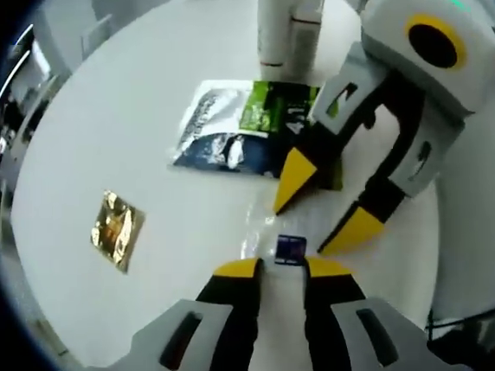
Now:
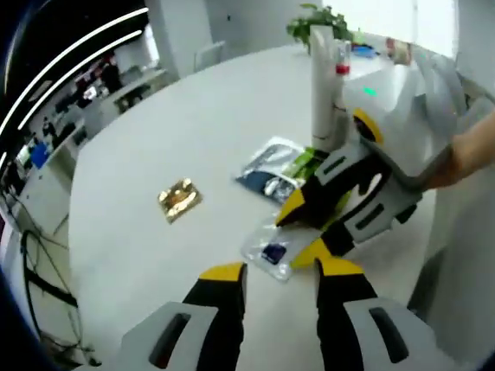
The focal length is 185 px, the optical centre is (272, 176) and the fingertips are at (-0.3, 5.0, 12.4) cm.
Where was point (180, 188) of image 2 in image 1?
[109, 212]
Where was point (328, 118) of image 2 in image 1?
[285, 35]
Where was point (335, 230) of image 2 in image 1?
[376, 190]
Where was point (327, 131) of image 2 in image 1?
[283, 54]
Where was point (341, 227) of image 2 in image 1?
[384, 184]
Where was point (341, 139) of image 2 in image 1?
[304, 61]
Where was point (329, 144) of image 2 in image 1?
[287, 71]
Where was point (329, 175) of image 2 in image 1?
[340, 117]
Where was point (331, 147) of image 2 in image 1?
[292, 74]
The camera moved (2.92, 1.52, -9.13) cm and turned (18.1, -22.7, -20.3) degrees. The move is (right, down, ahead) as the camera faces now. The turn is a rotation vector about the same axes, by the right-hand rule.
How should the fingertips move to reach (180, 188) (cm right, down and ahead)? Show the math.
Same point in image 1: (109, 212)
Lens distortion: too large to triangulate
Estimated depth ≈ 26.5 cm
Right of the camera ≈ -14.5 cm
Down from the camera ≈ 2.0 cm
From the fingertips = (right, down, depth) − fingertips = (-14.5, 2.0, 26.5) − (-0.3, 5.0, 12.4) = (-14.2, -3.0, 14.1) cm
Between the fingers? no
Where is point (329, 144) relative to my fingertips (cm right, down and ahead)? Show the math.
Same point in image 1: (287, 71)
Lens distortion: large, but it has little effect on this depth
Corrected for the turn = (287, 71) rotated by (-18.1, 22.7, 20.3) degrees = (388, 153)
Parallax in x = 388 − 329 = 59 px
Pixels from centre = 388 − 272 = 116 px
Depth = (focal length × move right − pixels from centre × move ahead) ÷ parallax = (185 × 2.92 − 116 × (-9.13)) ÷ 59 = (540.2 − (-1059.08)) ÷ 59 = 1599.28 ÷ 59 = 27.1 cm
Right of the camera ≈ 8.6 cm
Down from the camera ≈ -4.8 cm
From the fingertips = (right, down, depth) − fingertips = (8.6, -4.8, 27.1) − (-0.3, 5.0, 12.4) = (8.9, -9.8, 14.7) cm
Between the fingers? no
